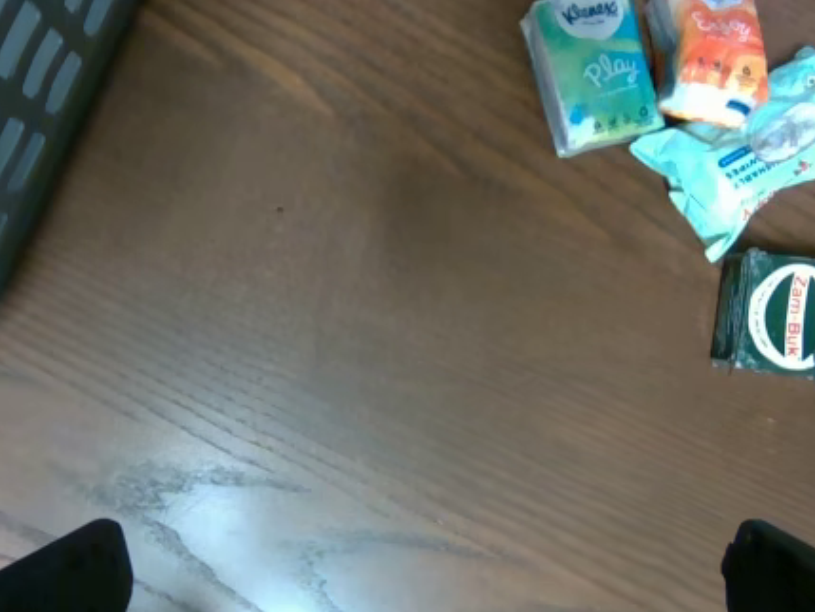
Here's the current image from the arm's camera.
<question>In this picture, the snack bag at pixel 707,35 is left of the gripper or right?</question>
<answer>right</answer>
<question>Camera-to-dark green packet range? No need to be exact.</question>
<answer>~322 millimeters</answer>
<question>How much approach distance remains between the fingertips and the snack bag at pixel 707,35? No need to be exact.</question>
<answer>~252 millimeters</answer>
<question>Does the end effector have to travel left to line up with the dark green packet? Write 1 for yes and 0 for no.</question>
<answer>0</answer>
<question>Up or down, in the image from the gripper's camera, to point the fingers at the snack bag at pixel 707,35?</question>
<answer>up</answer>
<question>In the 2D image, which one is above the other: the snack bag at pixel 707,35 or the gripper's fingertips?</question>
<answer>the snack bag at pixel 707,35</answer>
